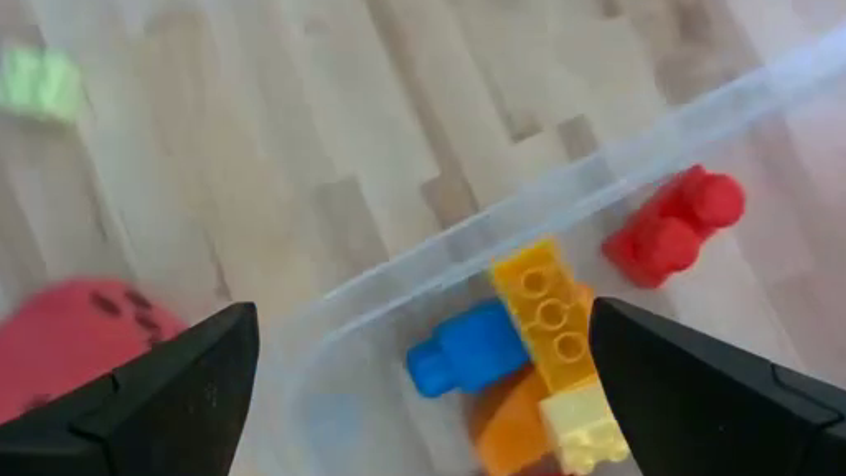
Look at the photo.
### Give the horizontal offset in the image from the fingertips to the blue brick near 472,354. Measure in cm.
3.0 centimeters to the right

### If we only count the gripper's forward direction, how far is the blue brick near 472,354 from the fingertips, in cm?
12.4 centimeters

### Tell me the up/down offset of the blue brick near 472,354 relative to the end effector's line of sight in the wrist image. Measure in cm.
8.6 centimeters down

